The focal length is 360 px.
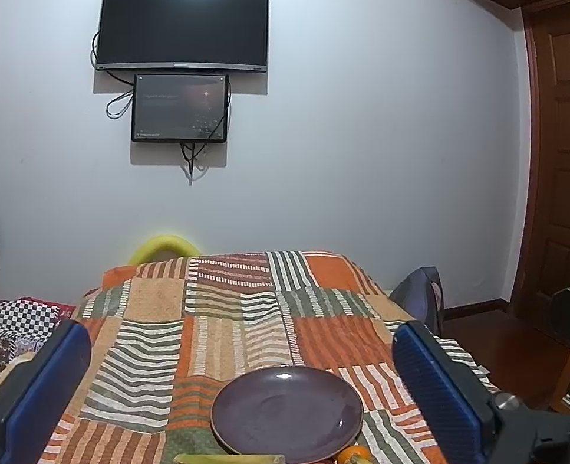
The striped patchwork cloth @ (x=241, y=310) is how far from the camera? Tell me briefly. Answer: About 0.73 m from the camera.
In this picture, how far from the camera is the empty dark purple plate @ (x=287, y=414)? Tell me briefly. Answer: Looks like 0.44 m.
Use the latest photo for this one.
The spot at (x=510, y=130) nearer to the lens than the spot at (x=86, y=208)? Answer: no
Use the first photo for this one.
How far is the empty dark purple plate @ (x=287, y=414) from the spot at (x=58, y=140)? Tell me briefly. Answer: 1.45 m
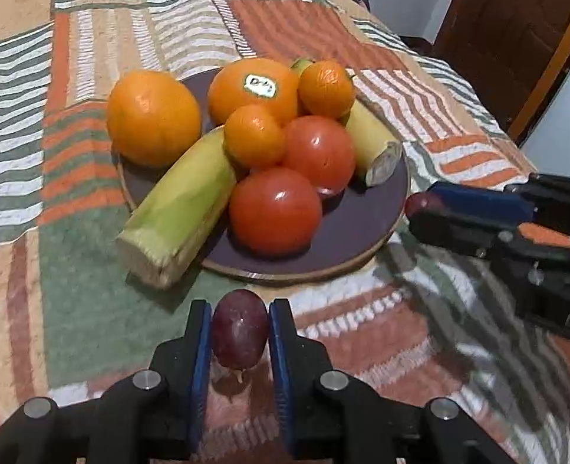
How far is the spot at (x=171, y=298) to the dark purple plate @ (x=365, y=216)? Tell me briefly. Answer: It comes to 0.12 m.
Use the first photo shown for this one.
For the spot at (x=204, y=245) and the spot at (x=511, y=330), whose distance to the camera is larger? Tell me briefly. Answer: That would be the spot at (x=511, y=330).
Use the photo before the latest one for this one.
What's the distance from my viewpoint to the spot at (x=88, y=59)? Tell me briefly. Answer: Its depth is about 1.26 m.
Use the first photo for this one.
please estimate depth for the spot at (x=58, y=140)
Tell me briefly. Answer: Close to 1.31 m.
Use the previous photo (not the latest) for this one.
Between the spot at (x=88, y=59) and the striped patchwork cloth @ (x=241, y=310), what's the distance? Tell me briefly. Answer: roughly 1.29 m
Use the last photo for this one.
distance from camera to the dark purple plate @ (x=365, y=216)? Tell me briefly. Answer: The dark purple plate @ (x=365, y=216) sits about 0.22 m away.
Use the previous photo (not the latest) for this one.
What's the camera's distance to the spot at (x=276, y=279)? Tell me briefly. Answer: Depth: 0.86 m.
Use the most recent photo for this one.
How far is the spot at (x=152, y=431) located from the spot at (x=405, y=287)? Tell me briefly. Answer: approx 0.17 m
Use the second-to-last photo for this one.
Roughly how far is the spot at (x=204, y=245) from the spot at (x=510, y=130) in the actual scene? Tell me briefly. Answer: I'd say 1.95 m.
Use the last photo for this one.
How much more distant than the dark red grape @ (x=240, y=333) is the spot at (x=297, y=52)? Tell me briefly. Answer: Estimated 0.22 m.
